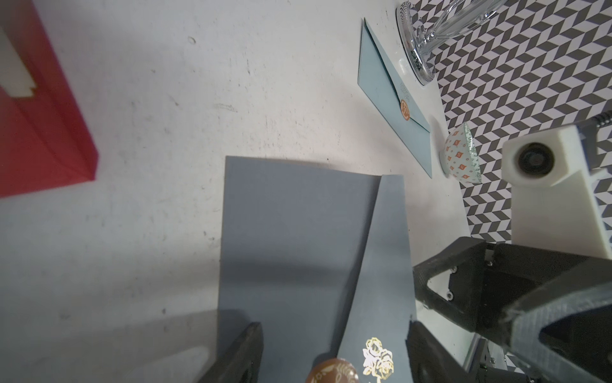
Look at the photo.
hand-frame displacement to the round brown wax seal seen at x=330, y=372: right: 0.2 cm, down: 2.3 cm, back: 0.5 cm
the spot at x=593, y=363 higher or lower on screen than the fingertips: lower
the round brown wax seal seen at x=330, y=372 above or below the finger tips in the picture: below
